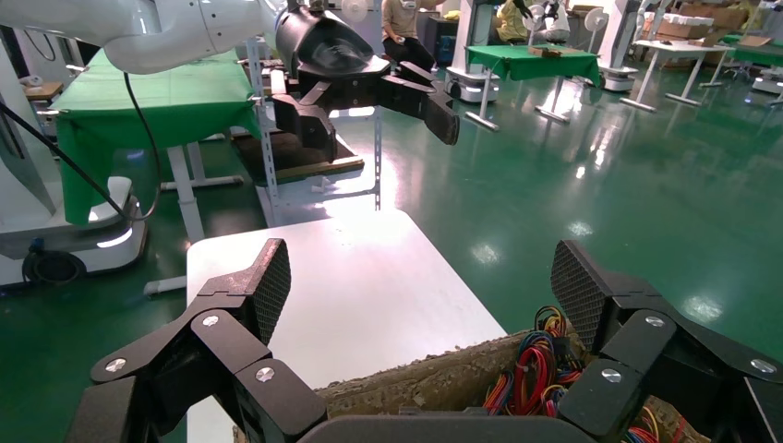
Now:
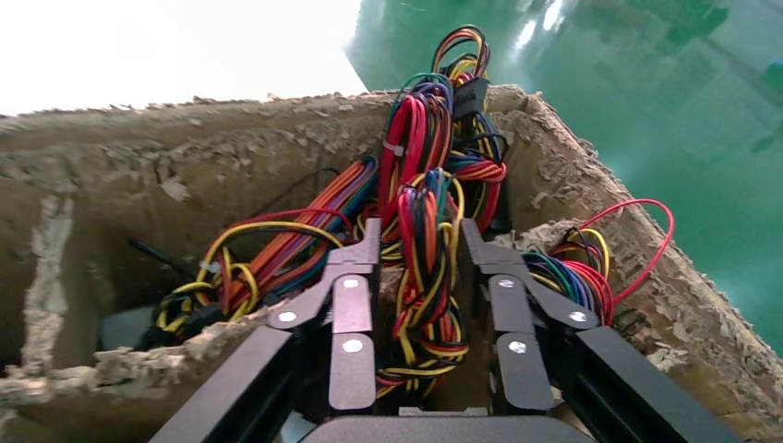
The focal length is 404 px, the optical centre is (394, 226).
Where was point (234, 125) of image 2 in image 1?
[445, 366]
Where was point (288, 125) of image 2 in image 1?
[468, 362]
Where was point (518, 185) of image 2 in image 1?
hidden
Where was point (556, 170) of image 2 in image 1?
hidden
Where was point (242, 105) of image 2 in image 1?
[448, 356]
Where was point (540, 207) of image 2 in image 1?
hidden
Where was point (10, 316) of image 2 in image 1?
out of view
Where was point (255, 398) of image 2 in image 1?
on the gripper
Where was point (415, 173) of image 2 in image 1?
[537, 384]
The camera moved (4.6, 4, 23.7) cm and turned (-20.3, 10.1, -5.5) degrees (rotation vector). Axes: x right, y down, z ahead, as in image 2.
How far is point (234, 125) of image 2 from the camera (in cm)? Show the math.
In image 1: (445, 366)
Lens distortion: small
Without the rotation = (445, 366) rotated by (20.3, -10.1, 5.5) degrees = (366, 218)
Disparity in x = 366 - 234 = 132 px
Pixels from centre = 366 - 394 = -28 px
Depth = (focal length · move right - pixels from centre · move ahead) / disparity = (404 · 4.6 - (-28) · 23.7) / 132 = (1858.4 - (-663.6)) / 132 = 2522 / 132 = 19.1 cm
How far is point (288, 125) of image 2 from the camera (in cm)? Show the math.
In image 1: (468, 362)
Lens distortion: small
Without the rotation = (468, 362) rotated by (20.3, -10.1, 5.5) degrees = (388, 216)
Disparity in x = 388 - 288 = 100 px
Pixels from centre = 388 - 394 = -6 px
Depth = (focal length · move right - pixels from centre · move ahead) / disparity = (404 · 4.6 - (-6) · 23.7) / 100 = (1858.4 - (-142.2)) / 100 = 2000.6 / 100 = 20.0 cm
